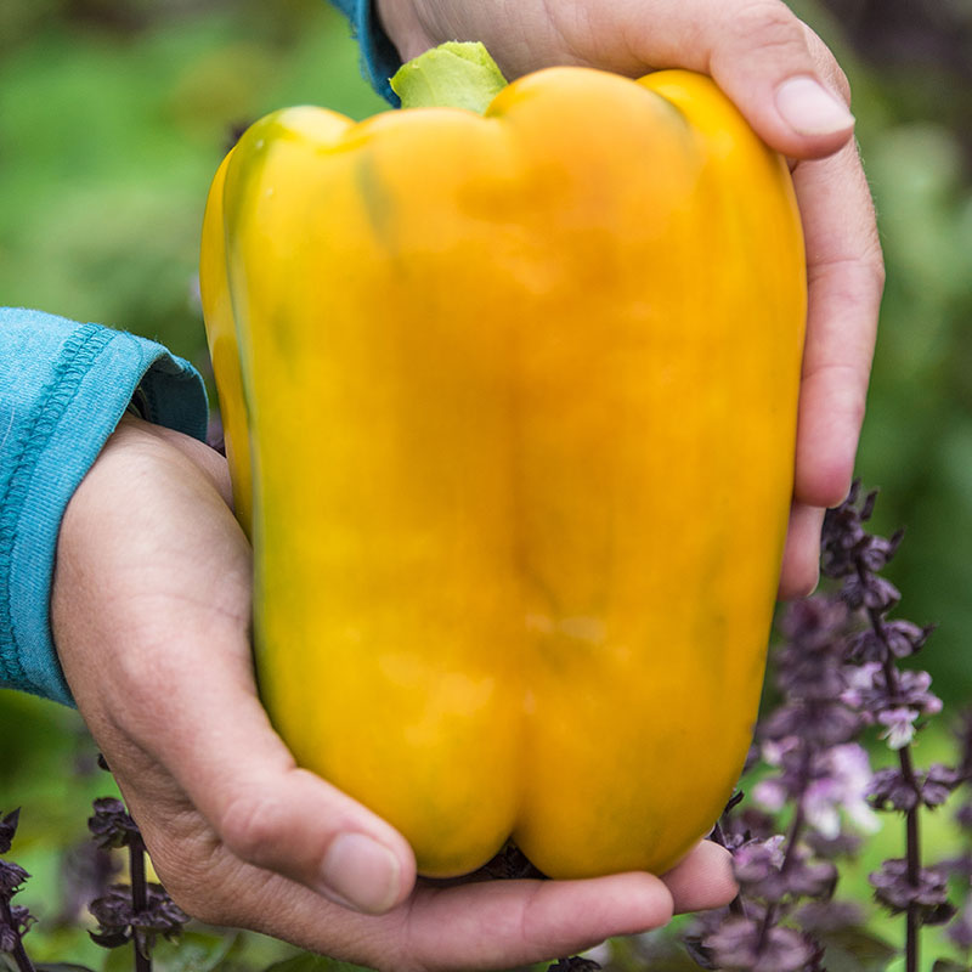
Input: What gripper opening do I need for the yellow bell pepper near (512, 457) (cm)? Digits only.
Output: 11.1
